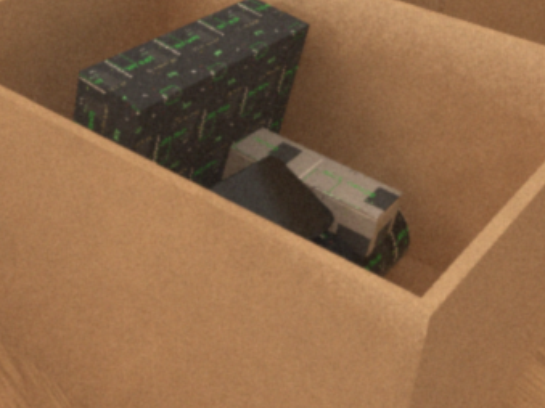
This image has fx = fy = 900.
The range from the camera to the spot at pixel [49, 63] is 713 mm.
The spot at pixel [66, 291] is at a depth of 583 mm.
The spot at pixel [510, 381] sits 670 mm from the camera.
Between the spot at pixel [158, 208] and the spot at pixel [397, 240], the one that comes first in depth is the spot at pixel [158, 208].
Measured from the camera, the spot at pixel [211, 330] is 510 mm away.
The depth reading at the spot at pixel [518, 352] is 650 mm.
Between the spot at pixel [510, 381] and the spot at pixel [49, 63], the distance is 418 mm.
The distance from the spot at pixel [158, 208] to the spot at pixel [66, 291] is 130 mm.
